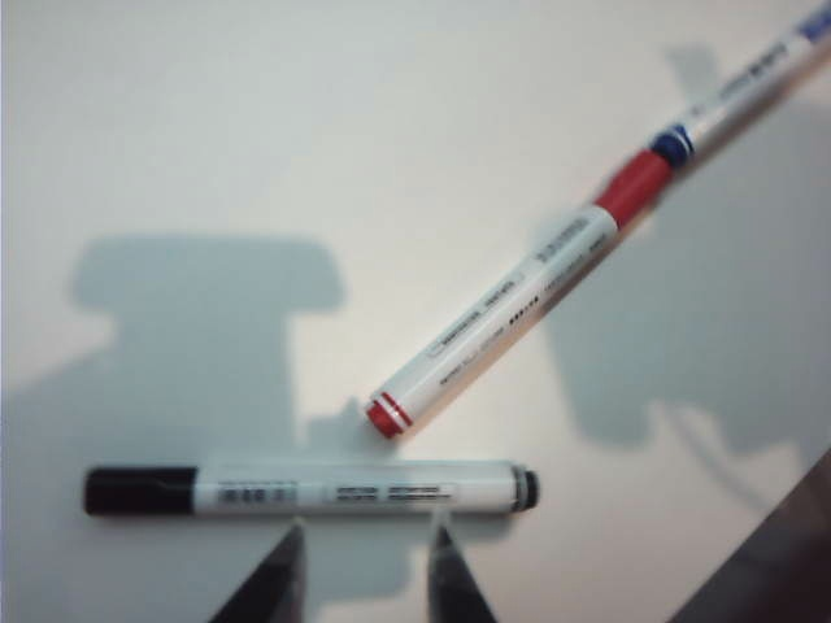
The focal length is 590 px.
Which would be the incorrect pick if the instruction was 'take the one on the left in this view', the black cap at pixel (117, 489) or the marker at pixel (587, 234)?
the marker
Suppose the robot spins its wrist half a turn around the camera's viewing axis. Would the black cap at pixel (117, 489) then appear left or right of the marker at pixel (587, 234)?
right
